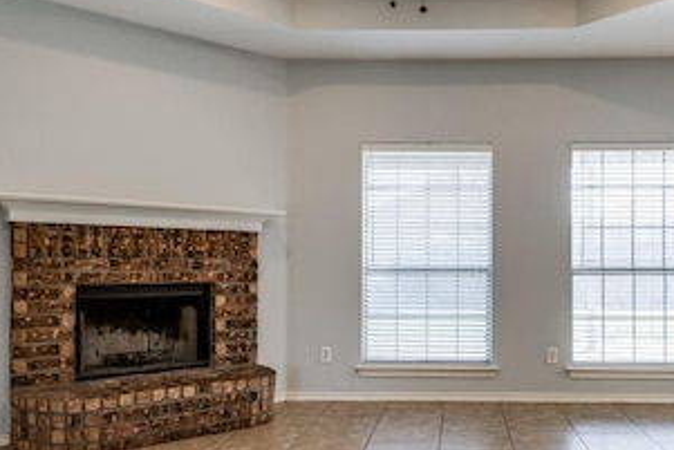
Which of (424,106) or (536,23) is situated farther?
(424,106)

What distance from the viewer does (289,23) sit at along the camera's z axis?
4230 mm

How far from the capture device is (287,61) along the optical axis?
4.90 meters

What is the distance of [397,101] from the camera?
4.71m

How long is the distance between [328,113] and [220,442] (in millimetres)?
2603

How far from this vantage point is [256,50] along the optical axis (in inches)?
186

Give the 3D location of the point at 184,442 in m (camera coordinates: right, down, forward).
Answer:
(-0.91, 1.37, 3.75)

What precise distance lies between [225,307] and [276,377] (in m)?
0.65

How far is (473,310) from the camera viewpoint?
4.50 m

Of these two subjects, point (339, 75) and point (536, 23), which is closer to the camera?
point (536, 23)

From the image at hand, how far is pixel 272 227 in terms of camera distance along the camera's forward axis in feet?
15.8

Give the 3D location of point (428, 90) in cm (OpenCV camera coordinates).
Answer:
(78, -107, 466)

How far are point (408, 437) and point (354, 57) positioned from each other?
2924 mm

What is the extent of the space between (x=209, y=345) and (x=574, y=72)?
11.5 feet

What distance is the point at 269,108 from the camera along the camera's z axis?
191 inches

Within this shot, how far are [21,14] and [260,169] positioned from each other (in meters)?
1.72

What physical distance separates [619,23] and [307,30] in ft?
7.02

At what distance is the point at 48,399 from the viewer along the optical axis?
360 centimetres

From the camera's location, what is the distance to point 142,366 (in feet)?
14.2

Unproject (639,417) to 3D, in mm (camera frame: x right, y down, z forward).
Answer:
(2168, 1381, 3701)
